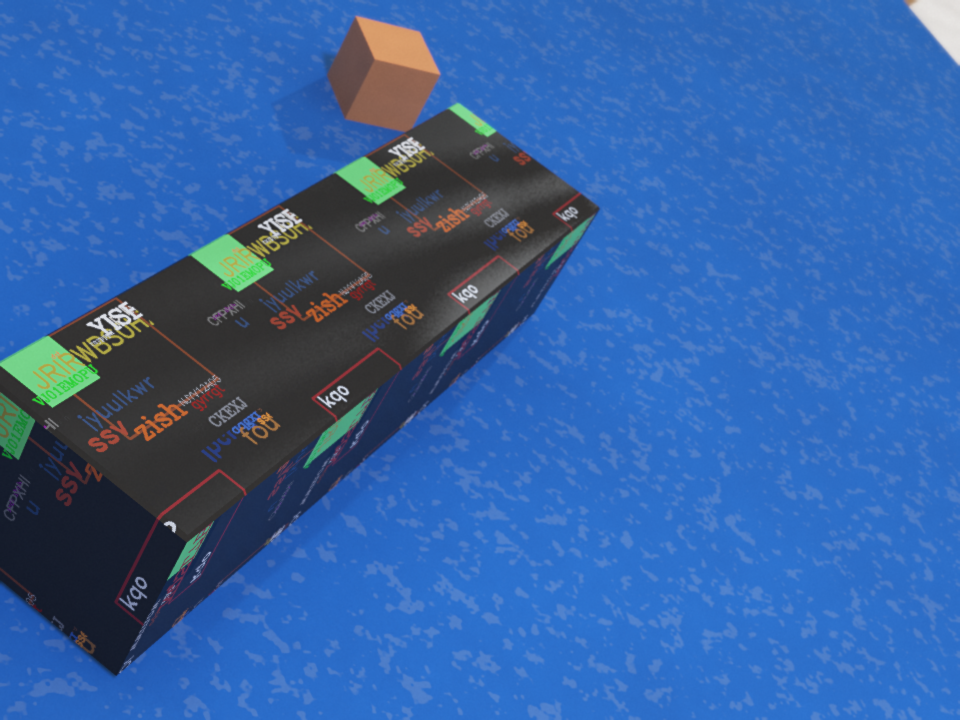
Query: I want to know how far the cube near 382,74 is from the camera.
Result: 507 mm
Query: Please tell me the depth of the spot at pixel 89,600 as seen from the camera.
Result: 316 mm
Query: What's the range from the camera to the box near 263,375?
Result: 341 mm
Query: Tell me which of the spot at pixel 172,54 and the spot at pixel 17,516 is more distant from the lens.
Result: The spot at pixel 172,54
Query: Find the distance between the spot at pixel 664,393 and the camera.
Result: 483 mm
